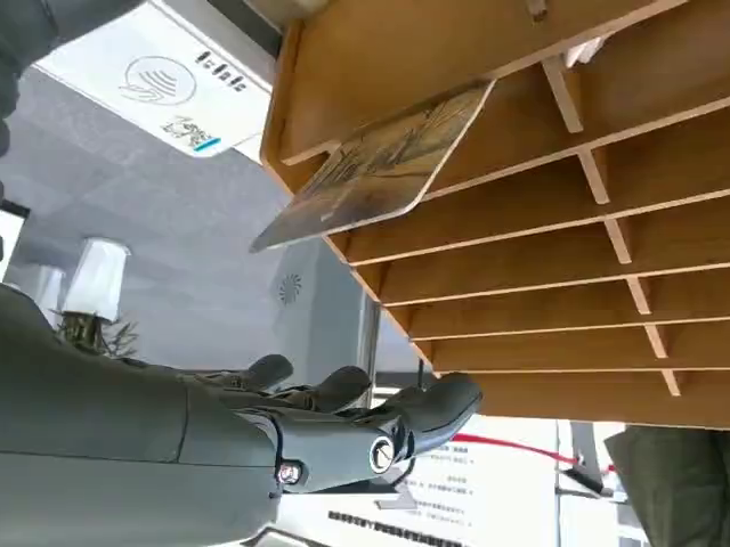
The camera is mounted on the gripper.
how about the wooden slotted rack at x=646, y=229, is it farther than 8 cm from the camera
yes

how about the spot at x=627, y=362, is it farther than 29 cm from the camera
no

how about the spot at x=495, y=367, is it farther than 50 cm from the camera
no

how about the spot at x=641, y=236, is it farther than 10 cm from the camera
yes

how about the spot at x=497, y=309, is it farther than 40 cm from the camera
no

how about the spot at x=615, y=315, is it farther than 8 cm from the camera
yes

